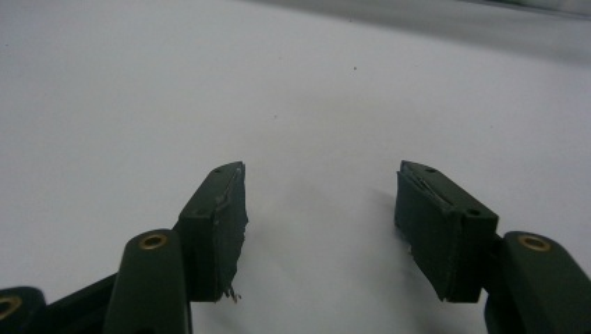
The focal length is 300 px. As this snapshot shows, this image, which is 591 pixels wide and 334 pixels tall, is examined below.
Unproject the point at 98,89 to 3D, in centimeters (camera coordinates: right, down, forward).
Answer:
(-11.2, -4.5, 17.2)

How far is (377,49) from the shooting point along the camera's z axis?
161 mm

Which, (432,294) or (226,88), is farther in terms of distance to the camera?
(226,88)

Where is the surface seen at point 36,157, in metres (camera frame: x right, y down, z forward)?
(-0.128, -0.005, 0.149)

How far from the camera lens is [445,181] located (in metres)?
0.080

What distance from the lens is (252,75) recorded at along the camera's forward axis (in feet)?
0.530

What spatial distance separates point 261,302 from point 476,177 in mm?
92

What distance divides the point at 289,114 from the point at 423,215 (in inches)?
3.27

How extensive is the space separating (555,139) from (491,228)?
3.39 inches

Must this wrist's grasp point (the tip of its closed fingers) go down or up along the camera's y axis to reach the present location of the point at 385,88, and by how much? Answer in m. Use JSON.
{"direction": "up", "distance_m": 0.047}

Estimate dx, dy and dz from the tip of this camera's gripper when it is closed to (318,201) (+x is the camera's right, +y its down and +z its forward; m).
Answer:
(0.000, 0.005, 0.006)

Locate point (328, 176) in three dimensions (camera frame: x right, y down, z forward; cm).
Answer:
(1.4, 0.3, 12.4)

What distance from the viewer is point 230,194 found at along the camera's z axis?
0.078m

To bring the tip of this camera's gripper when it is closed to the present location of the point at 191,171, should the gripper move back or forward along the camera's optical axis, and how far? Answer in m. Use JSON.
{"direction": "forward", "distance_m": 0.020}

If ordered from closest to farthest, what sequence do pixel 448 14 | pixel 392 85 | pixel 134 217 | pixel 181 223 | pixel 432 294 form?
1. pixel 181 223
2. pixel 432 294
3. pixel 134 217
4. pixel 392 85
5. pixel 448 14

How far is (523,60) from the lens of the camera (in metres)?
0.144

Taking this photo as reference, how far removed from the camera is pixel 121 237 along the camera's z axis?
0.395 ft

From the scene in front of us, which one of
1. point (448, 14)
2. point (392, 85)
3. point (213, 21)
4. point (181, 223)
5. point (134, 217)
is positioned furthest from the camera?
point (213, 21)

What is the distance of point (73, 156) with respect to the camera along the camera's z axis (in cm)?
14.7

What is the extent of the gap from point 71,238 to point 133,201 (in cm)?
2.7

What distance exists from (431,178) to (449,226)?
0.018 m

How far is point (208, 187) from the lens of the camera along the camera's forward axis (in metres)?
0.079

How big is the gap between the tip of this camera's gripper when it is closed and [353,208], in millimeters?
15

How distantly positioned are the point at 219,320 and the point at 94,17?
0.760 ft

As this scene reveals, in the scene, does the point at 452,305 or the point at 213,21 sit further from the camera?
the point at 213,21

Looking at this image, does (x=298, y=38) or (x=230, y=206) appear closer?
(x=230, y=206)

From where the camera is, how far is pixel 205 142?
0.462 feet
